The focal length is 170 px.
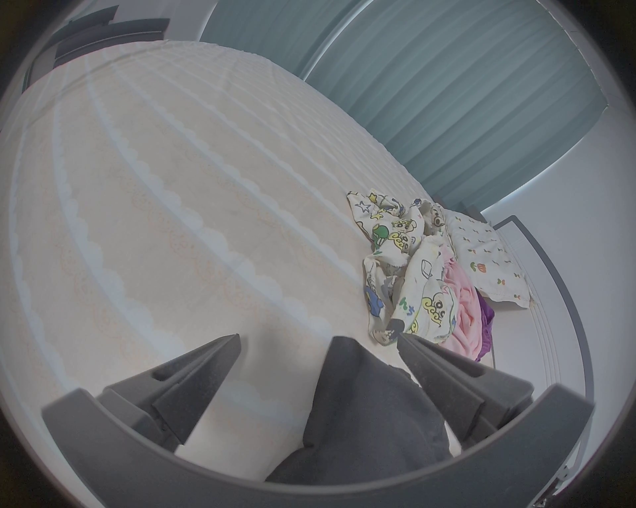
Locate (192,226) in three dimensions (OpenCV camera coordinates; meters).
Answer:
(-0.102, -0.023, 0.121)

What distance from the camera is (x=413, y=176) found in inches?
47.73

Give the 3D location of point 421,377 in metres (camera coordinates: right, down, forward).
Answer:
(0.049, 0.058, 0.062)

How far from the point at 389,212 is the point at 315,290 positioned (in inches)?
8.26

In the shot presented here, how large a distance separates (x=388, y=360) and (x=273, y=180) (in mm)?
256

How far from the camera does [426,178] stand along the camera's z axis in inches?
46.55

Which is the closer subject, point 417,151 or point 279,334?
point 279,334

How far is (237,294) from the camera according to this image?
4.75 inches

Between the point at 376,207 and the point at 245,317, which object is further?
the point at 376,207

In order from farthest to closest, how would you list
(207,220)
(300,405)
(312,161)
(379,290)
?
1. (312,161)
2. (379,290)
3. (207,220)
4. (300,405)

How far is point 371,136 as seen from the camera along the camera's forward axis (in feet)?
2.70

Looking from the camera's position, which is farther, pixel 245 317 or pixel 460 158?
pixel 460 158

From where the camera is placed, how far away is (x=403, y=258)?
202 millimetres

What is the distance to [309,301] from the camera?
15.3 cm

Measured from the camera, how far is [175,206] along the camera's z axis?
118mm

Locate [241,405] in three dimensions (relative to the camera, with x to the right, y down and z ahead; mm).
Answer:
(-50, 101, 86)

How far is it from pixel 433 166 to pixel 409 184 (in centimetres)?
68.1

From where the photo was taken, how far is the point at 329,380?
119mm

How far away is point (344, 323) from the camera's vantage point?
16.4 centimetres

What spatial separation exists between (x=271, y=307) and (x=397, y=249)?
0.16 meters

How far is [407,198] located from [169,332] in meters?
0.67

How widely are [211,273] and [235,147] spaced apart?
0.17 meters

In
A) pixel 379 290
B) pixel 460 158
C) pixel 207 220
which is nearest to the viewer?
pixel 207 220
